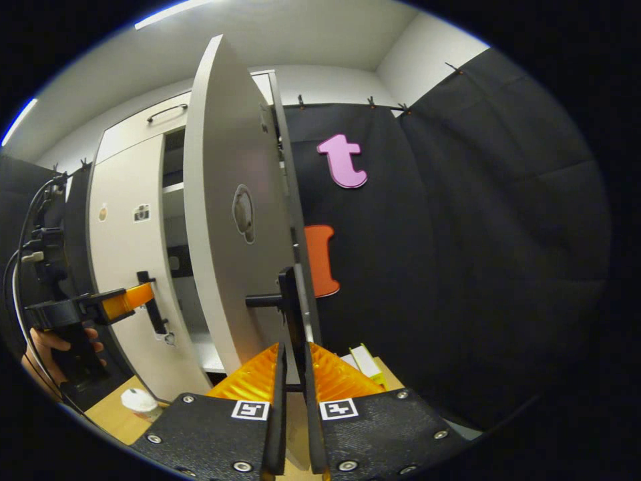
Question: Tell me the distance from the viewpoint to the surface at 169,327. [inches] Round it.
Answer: Approximately 12 in

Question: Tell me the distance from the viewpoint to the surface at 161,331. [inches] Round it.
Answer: Approximately 11 in

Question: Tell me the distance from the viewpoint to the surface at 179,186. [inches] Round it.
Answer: Approximately 13 in

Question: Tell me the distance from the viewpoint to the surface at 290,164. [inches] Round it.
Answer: Approximately 14 in

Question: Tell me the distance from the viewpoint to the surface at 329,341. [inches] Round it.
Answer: Approximately 29 in

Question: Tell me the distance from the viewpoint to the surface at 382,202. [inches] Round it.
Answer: Approximately 31 in

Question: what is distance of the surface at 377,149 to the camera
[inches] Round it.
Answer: Approximately 32 in

